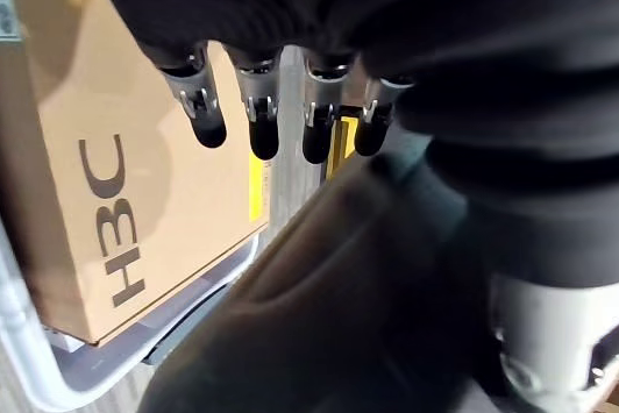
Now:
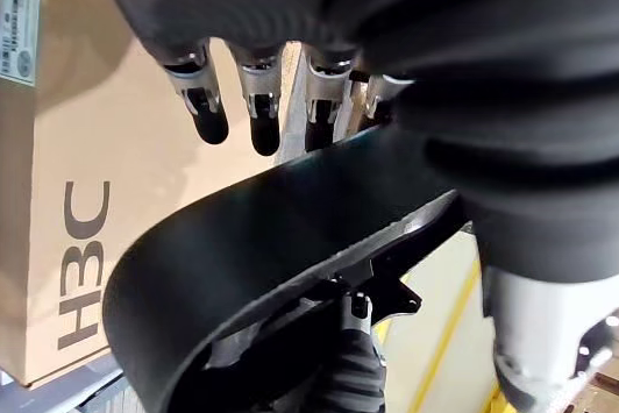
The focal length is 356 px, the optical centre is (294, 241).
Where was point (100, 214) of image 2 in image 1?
[119, 171]
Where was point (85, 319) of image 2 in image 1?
[131, 276]
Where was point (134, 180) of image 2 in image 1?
[143, 130]
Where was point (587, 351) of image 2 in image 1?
on the gripper
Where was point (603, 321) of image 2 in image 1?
on the gripper
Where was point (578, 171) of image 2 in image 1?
on the gripper
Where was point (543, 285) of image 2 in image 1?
on the gripper
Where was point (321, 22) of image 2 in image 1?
on the gripper
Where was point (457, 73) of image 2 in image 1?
on the gripper
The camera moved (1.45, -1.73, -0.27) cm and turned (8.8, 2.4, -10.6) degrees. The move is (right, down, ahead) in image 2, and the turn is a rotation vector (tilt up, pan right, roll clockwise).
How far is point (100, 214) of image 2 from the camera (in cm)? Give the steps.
In image 1: (119, 171)
Lens distortion: small
With the camera's turn undone = (119, 171) rotated by (-8.8, -2.4, 10.6) degrees = (116, 193)
Shift in y = 193 - 214 = -21 px
Pixels from centre = 193 - 241 = -48 px
Depth = (focal length × move down - pixels from centre × move ahead) / shift = (356 × (-1.73) - (-48) × (-0.27)) / (-21) = (-615.88 - 12.96) / (-21) = -628.84 / (-21) = 29.9 cm
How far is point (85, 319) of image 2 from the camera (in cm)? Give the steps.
In image 1: (131, 276)
Lens distortion: small
With the camera's turn undone = (131, 276) rotated by (-8.8, -2.4, 10.6) degrees = (100, 300)
Shift in y = 300 - 319 = -19 px
Pixels from centre = 300 - 241 = 59 px
Depth = (focal length × move down - pixels from centre × move ahead) / shift = (356 × (-1.73) - 59 × (-0.27)) / (-19) = (-615.88 - (-15.93)) / (-19) = -599.95 / (-19) = 31.6 cm
